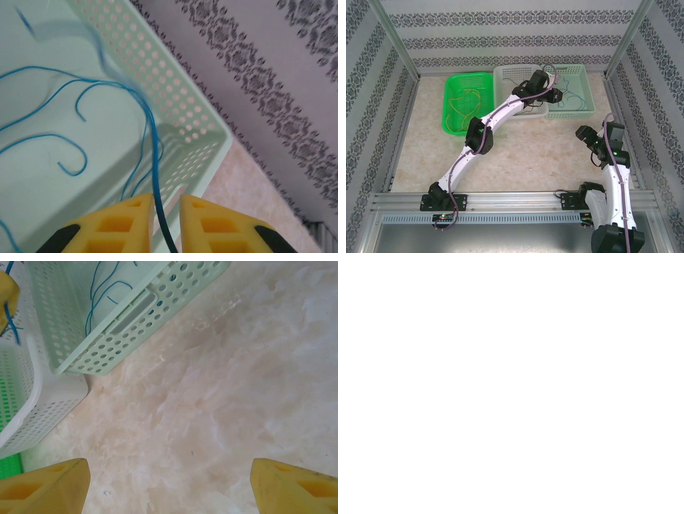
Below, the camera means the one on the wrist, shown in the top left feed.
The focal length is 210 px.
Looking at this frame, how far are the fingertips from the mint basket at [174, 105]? 0.205 m
